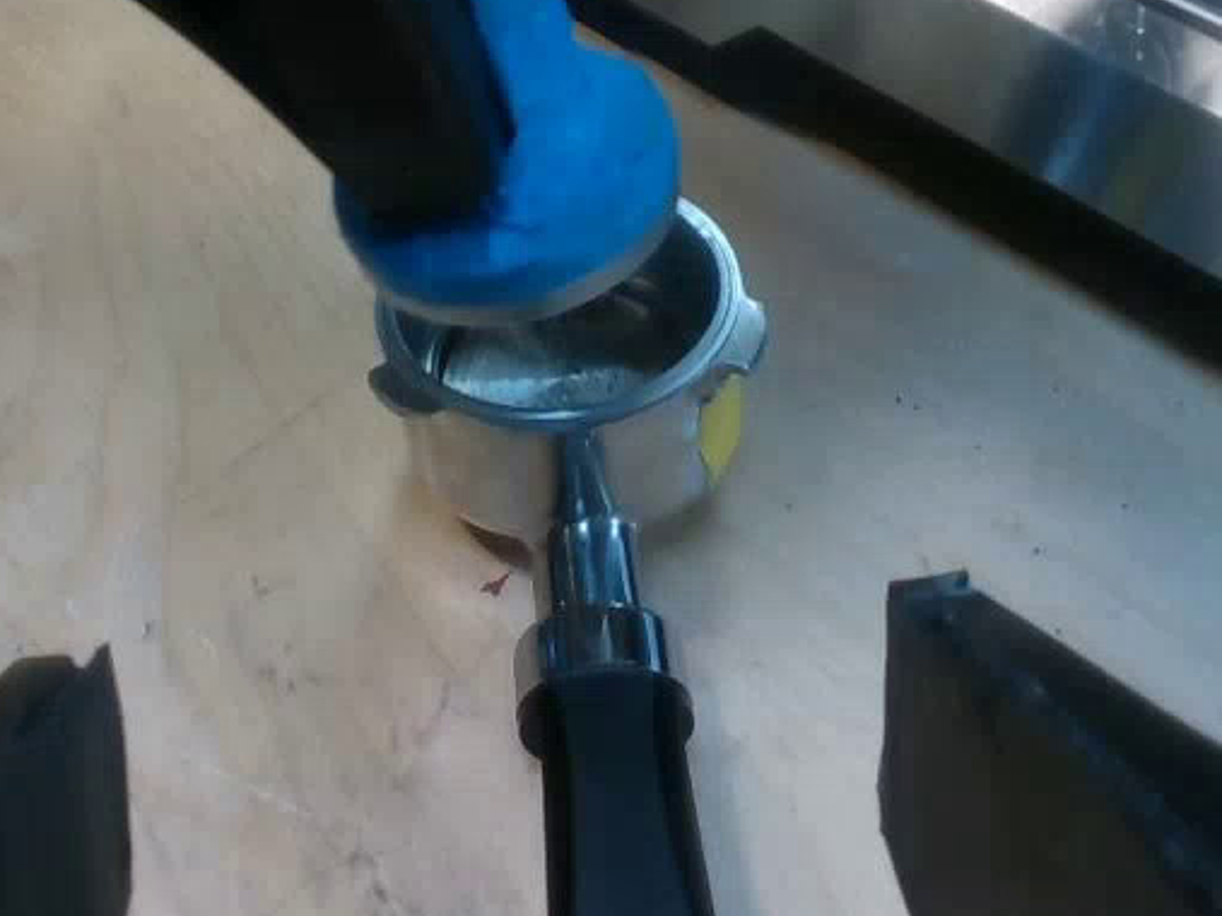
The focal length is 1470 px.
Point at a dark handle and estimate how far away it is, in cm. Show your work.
Position in the image: (608, 731)
Edges: (546, 821), (692, 804)
Size in the image = sqrt((692 - 546)^2 + (821 - 804)^2) = 147 px
Real size ≈ 2.0 cm
Distance = focal length * real size / size in the image = 1470 * 2.0 / 147 = 20.0 cm
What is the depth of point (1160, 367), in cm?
26.9
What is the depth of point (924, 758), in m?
0.107
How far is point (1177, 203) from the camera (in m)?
0.248
